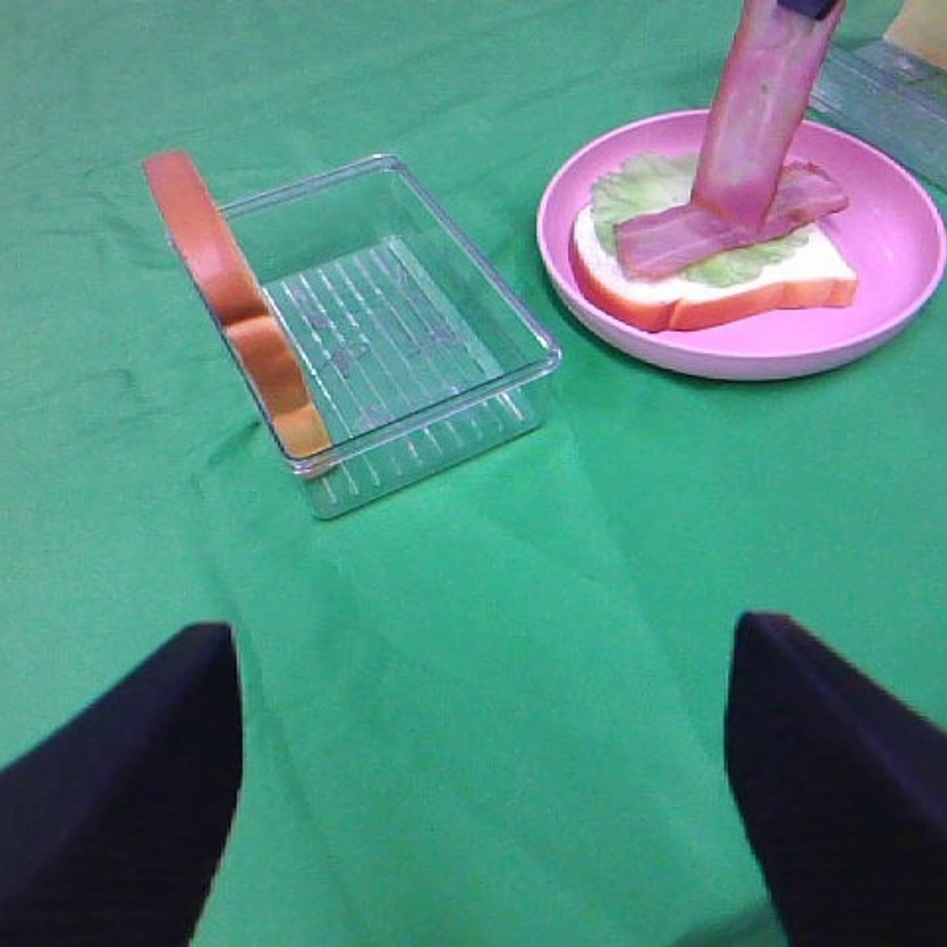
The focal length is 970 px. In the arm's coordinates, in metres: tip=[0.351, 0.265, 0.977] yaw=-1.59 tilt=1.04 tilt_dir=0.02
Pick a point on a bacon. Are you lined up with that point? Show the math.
Bacon: at (655, 245)
Where the gripper would land if lowered straight down: below the picture
Error right in the picture ≈ 0.084 m
Error up in the picture ≈ 0.336 m
Picture right, in the arm's axes = (cos(yaw), sin(yaw)) = (cos(-1.59), sin(-1.59)) = (-0.019, -1.000)
Picture up, in the arm's axes = (-sin(yaw), cos(yaw)) = (1.000, -0.019)
Move = error right * picture right + error up * picture up = 0.084 * (-0.019, -1.000) + 0.336 * (1.000, -0.019) = (0.334, -0.090) m
New position = tip + move = (0.351, 0.265) + (0.334, -0.090) = (0.685, 0.175) m
Length of the move = sqrt(0.334^2 + (-0.090)^2) = 0.346 m
Lined up (within 0.02 m)? 0.346 >= 0.02, so no
